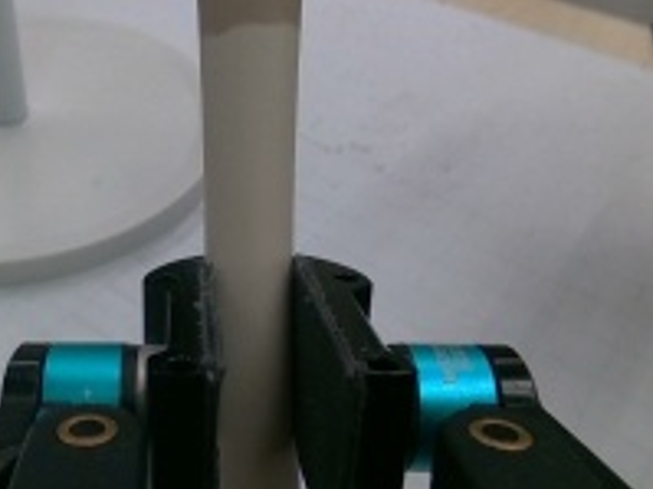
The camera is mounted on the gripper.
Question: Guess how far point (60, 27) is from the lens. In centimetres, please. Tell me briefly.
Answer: In this image, the depth of point (60, 27) is roughly 38.8 cm.

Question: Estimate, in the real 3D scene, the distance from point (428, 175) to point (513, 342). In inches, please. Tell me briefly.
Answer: The distance from point (428, 175) to point (513, 342) is 4.0 in.

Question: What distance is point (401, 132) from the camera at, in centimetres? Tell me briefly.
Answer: Along the camera's viewing axis, point (401, 132) is 37.8 cm out.

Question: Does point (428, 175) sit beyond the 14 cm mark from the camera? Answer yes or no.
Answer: Yes

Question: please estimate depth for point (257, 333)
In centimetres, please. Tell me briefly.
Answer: Relative to the camera, point (257, 333) sits at a depth of 9.1 cm.

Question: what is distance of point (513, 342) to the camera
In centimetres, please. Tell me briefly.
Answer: Along the camera's viewing axis, point (513, 342) is 28.3 cm out.

